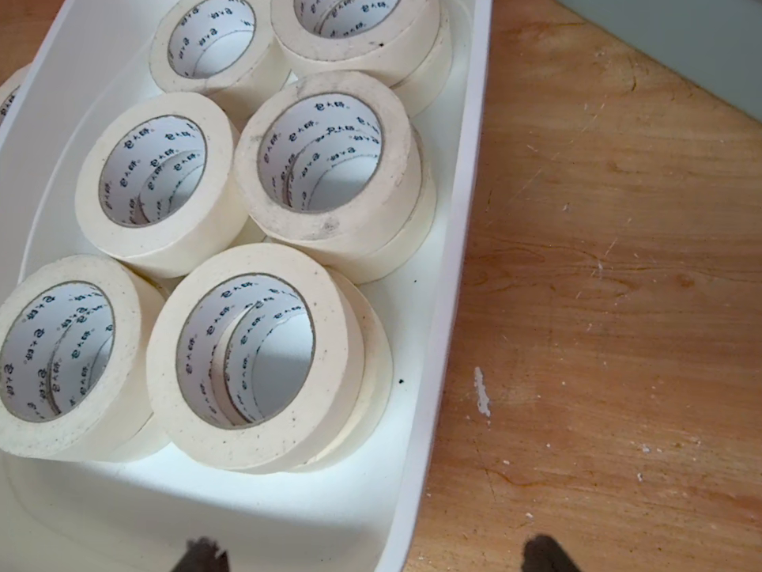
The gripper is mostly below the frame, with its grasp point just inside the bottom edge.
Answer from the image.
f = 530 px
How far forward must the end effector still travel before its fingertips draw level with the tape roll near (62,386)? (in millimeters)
224mm

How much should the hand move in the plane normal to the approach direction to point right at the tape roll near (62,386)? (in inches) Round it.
left by 8in, down by 6in

